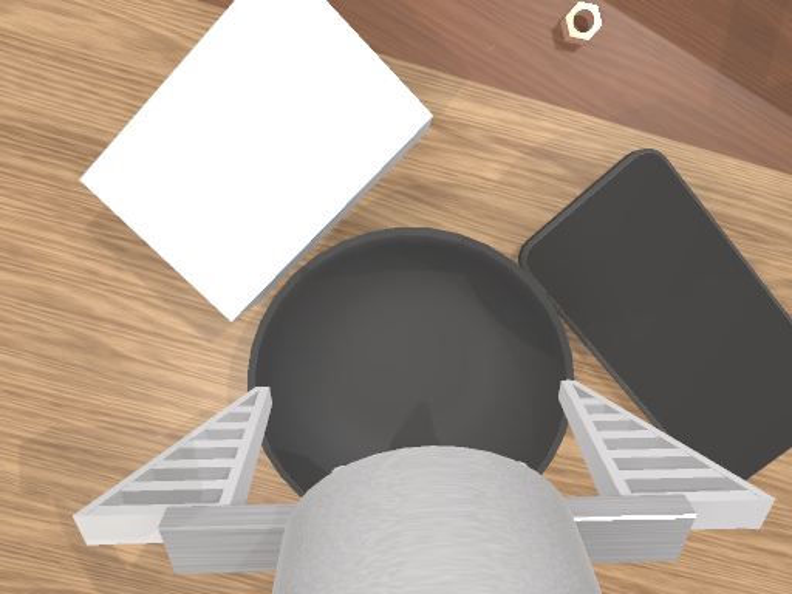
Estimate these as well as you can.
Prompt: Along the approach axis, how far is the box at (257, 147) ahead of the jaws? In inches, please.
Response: The box at (257, 147) is 2.3 in ahead.

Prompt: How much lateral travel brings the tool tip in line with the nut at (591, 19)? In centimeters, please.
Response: Probably 7.4 cm right.

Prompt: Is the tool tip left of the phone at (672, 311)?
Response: Yes.

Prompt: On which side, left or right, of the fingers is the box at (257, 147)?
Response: Left, I think.

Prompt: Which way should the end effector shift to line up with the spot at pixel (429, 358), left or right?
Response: Going by the photo, right.

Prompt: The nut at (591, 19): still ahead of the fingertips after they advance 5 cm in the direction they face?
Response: Yes.

